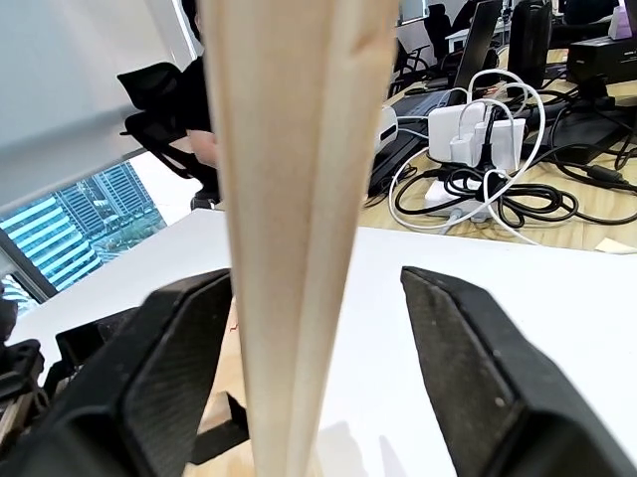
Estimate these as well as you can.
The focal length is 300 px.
Input: What's the distance from my viewpoint to the leaning leg at x=300, y=148?
Output: 2.4 in
Input: Which is closer: the spot at pixel x=360, y=203, the spot at pixel x=577, y=156?
Output: the spot at pixel x=360, y=203
Input: Estimate the camera's range to the spot at pixel x=474, y=225.
Output: 14.8 in
Input: How far is the spot at pixel x=309, y=168 from where the picture was taken?
Output: 2.4 in
Input: depth of the spot at pixel x=443, y=318
Output: 2.9 in
